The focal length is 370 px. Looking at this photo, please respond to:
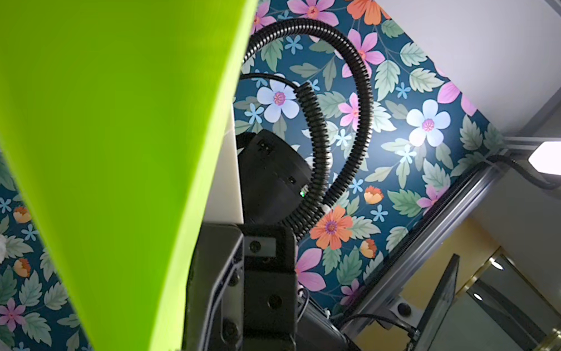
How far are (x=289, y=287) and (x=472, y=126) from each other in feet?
2.627

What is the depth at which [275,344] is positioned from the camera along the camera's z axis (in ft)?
0.607

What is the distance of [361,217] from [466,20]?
42.2 centimetres

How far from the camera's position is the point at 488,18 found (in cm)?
89.2

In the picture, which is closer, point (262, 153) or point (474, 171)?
point (262, 153)

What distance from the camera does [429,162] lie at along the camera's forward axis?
0.875m

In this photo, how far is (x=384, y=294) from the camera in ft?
2.803

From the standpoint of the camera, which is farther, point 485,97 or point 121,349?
point 485,97

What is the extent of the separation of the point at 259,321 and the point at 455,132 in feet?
2.591

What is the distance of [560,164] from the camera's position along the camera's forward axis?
2.498 ft

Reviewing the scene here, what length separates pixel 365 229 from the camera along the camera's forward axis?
0.855m

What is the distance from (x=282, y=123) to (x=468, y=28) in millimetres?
414

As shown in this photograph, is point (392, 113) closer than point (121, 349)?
No

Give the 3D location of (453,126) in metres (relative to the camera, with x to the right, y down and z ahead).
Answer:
(0.324, -0.095, 0.880)

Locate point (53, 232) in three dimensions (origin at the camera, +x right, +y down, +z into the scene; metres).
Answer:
(-0.038, 0.009, 0.055)

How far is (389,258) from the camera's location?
87.6cm

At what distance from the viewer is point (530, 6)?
0.921 m

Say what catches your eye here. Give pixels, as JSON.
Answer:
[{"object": "paper", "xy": [91, 84]}]
